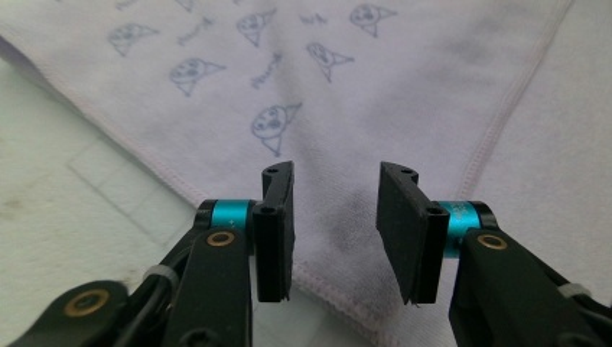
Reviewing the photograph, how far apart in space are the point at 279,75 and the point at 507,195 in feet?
0.426

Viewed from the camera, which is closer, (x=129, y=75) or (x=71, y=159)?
(x=71, y=159)

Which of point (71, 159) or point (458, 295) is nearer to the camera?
point (458, 295)

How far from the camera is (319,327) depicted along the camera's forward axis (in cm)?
11.6

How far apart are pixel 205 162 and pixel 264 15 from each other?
11.2cm

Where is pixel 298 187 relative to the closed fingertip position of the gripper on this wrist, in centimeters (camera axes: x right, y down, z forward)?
(-1.3, -0.2, 2.1)

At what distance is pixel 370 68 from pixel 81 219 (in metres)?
0.165

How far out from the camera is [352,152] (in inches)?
5.81

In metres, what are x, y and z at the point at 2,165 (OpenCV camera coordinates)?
(-0.149, -0.004, 0.152)

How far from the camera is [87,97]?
0.555 ft

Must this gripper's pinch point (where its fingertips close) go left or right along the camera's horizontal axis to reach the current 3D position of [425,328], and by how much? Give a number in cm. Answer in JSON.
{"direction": "right", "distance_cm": 3.4}

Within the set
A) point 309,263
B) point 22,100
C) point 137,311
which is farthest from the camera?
point 22,100

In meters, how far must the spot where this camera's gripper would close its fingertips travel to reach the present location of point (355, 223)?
0.016

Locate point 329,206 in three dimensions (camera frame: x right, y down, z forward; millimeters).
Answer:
(9, 13, 125)

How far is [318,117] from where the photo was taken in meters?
0.160

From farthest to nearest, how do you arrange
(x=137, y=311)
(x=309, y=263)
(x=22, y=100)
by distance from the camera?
(x=22, y=100) → (x=309, y=263) → (x=137, y=311)

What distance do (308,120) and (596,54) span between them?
18.4 cm

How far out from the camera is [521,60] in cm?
18.7

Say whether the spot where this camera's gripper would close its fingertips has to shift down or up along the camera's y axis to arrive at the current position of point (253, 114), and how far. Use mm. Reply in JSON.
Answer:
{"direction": "up", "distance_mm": 38}

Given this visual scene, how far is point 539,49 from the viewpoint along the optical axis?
7.54 inches

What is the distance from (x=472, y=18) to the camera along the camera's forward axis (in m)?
0.201

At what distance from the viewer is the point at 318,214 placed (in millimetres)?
123

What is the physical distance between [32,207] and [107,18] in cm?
12.5

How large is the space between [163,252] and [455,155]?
0.141 metres

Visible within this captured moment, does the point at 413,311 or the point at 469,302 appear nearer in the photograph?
the point at 469,302

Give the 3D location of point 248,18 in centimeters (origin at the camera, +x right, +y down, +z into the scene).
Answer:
(-3.6, -9.9, 19.8)

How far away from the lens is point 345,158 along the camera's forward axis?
144 millimetres
